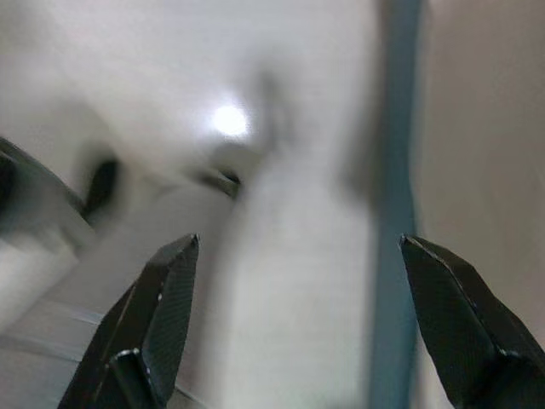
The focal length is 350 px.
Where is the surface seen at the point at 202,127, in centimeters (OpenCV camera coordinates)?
(-12.1, -12.4, 59.0)

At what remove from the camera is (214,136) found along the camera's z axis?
59.1 cm

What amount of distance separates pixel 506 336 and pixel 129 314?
3.06 inches

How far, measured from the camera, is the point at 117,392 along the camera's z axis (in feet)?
0.215

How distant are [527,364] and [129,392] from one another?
7.5 centimetres

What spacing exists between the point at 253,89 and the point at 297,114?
0.088 meters

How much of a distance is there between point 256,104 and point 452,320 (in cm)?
55.2

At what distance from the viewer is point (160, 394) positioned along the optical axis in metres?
0.078

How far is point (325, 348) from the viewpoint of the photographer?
0.814 m

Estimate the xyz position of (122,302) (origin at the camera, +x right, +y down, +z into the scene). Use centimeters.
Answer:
(-3.4, 2.3, 7.8)

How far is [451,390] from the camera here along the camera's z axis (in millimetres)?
79

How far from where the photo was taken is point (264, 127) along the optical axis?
0.599 m

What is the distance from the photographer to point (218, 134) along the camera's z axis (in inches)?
23.28

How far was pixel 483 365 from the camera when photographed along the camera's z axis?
70 millimetres

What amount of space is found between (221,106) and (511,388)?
0.574 metres

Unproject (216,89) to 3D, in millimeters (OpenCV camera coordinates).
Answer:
(-96, -188, 587)

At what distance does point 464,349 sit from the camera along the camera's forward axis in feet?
0.251
